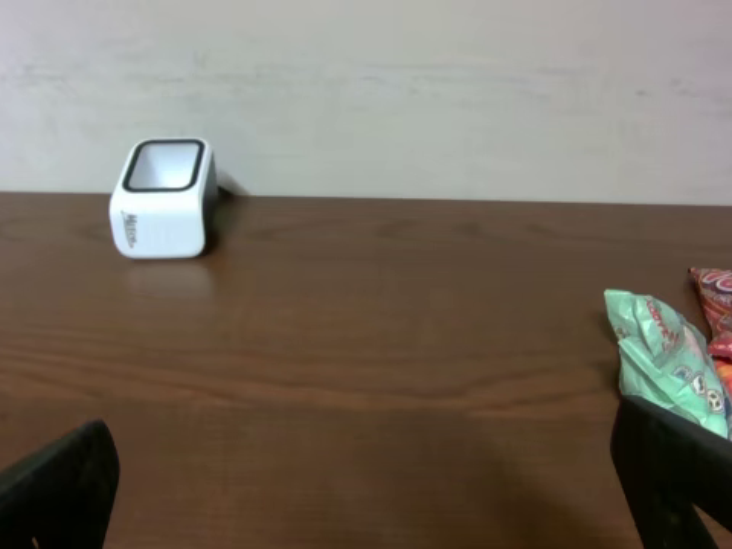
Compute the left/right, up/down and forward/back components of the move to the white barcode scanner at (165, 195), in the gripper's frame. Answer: left: 17.2 cm; down: 5.3 cm; forward: 36.9 cm
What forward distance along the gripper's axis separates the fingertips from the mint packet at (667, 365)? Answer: 17.4 cm
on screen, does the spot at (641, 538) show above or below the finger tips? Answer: below
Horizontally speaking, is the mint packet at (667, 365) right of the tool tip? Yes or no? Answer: yes
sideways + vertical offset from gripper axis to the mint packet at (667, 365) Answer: right: 18.9 cm; down: 10.1 cm
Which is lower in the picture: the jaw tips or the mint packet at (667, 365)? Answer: the jaw tips
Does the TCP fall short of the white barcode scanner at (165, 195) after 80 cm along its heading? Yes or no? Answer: no
